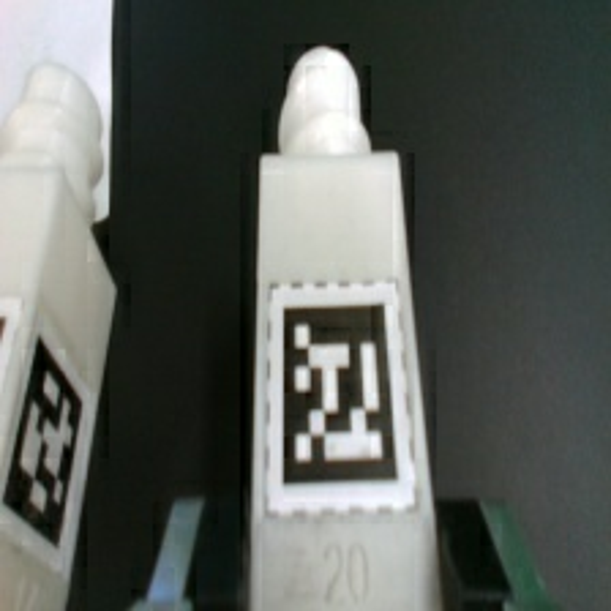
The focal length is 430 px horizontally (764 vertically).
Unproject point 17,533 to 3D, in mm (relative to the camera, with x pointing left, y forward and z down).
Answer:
(53, 78, 24)

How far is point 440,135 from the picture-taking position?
135 millimetres

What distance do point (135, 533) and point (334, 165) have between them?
0.07m

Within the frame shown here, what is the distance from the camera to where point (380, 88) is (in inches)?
5.61

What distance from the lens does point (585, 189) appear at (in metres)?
0.13

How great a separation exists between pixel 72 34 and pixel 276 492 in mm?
137

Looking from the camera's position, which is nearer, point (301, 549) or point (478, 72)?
point (301, 549)

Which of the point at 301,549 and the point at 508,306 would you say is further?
the point at 508,306

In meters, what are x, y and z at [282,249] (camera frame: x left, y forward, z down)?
(0.005, 0.079, -0.005)

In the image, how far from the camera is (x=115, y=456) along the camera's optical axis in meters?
0.10

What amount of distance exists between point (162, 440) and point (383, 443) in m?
0.06

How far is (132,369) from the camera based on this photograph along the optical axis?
0.11 meters

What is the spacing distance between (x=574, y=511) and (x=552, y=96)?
78 mm

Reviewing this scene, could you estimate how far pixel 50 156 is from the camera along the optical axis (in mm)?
103

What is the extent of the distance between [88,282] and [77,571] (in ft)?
0.12

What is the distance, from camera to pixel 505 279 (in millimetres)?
119

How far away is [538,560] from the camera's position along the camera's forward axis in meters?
0.10

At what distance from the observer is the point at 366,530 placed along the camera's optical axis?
0.209 ft

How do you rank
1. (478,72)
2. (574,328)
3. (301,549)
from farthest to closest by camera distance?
(478,72) > (574,328) > (301,549)

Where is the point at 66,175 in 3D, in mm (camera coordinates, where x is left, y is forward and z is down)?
(54, 96, -15)

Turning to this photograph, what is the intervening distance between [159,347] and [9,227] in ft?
0.12

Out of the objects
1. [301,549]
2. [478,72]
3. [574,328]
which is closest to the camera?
[301,549]

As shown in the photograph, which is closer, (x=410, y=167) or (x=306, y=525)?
(x=306, y=525)
